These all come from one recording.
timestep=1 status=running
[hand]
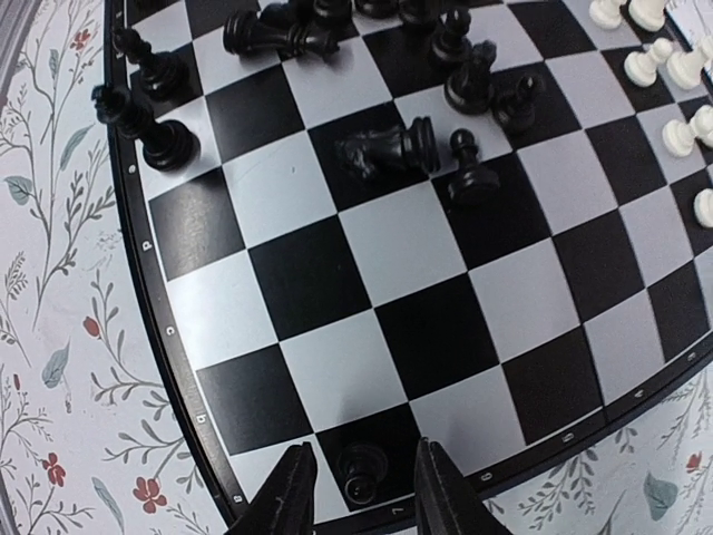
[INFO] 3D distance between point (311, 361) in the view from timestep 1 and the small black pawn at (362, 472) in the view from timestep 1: 0.039 metres
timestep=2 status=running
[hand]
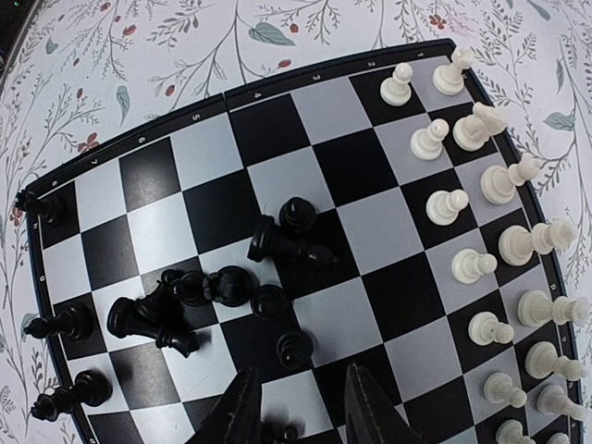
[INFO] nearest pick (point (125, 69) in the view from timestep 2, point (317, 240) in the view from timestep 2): Point (317, 240) in the view from timestep 2
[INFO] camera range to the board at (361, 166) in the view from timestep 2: 0.141 metres
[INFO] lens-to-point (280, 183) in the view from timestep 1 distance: 0.121 metres
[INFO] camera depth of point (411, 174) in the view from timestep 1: 0.119 metres
